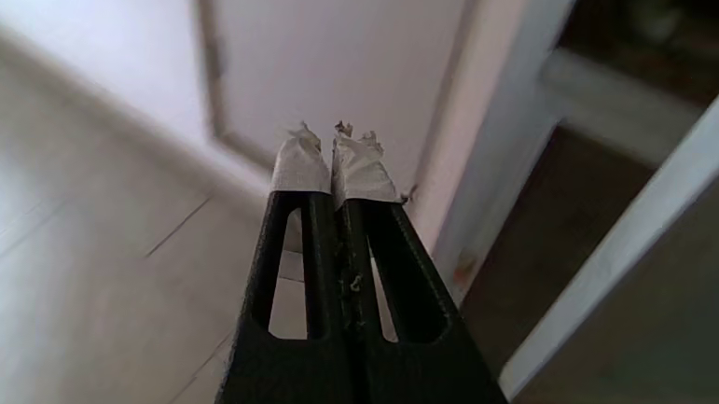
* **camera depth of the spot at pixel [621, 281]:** 0.23 m.
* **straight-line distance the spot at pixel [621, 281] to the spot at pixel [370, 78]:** 0.90 m.
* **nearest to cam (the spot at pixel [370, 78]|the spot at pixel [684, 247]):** The spot at pixel [684, 247].
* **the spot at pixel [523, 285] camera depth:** 0.87 m.
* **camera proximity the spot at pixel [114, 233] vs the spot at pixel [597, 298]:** The spot at pixel [597, 298].
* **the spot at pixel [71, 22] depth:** 1.54 m.
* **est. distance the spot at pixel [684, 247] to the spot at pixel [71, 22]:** 1.68 m.
